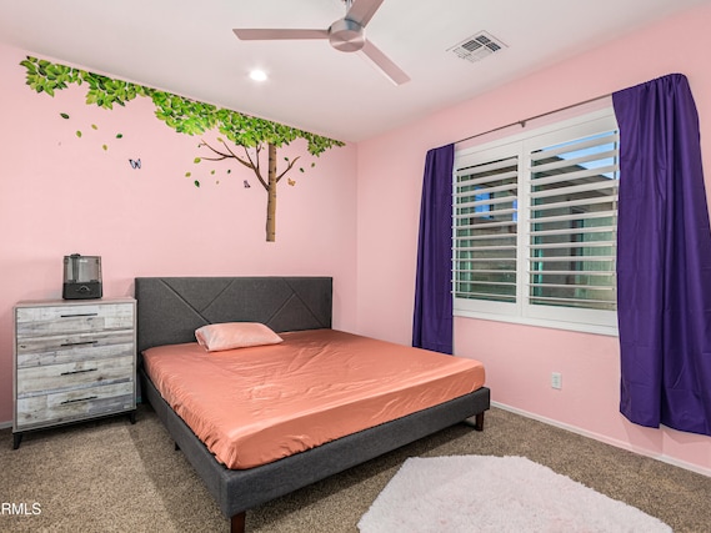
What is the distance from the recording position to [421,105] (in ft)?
12.1

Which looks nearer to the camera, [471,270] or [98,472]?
[98,472]

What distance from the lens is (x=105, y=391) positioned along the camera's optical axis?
271cm

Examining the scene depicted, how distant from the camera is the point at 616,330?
8.64 ft

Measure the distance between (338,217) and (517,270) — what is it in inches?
88.8

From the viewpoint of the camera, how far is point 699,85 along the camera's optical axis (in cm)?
230

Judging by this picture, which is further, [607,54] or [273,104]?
[273,104]

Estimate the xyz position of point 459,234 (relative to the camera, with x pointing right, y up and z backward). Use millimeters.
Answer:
(996, 313, -3682)

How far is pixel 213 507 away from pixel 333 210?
338 cm

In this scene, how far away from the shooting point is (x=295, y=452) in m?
1.81

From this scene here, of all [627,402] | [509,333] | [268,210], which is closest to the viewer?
[627,402]

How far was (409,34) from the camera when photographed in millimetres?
2563

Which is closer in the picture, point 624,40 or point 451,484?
point 451,484

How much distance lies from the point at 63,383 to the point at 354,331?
9.98ft

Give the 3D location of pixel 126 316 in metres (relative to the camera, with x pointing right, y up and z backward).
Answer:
(-1.70, -0.37, -2.82)

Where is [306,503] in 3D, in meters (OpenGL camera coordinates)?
(-0.25, -1.20, -1.92)

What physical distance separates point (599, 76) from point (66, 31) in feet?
12.1

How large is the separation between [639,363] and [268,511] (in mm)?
2358

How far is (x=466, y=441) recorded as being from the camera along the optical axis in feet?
8.74

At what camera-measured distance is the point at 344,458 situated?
77.3 inches

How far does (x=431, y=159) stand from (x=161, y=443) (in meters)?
3.28

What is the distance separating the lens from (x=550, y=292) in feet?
9.95

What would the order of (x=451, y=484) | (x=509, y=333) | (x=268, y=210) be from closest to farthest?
(x=451, y=484), (x=509, y=333), (x=268, y=210)
